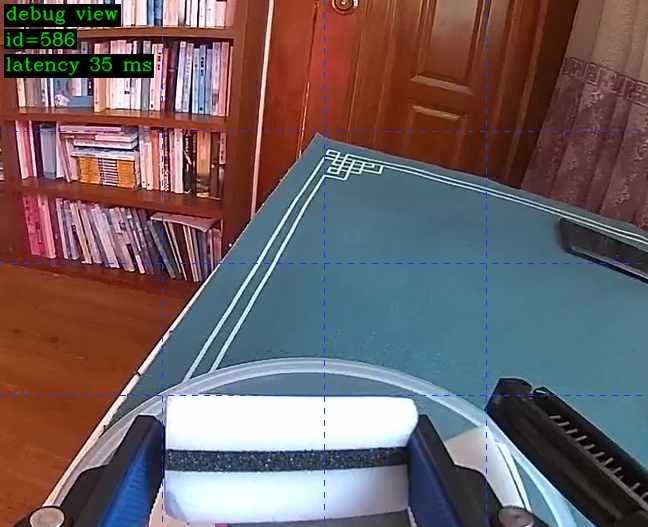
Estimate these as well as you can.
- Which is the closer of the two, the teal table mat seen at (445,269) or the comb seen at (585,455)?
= comb
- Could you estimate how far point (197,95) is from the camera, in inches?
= 47.8
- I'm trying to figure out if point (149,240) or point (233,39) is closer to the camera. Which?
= point (233,39)
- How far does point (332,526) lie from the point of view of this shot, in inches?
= 7.5
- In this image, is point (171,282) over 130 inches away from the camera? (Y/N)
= N
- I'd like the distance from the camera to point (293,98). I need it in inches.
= 52.7
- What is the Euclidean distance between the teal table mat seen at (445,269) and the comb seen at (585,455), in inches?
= 10.9
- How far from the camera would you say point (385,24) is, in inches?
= 47.2
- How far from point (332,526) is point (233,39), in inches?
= 44.8
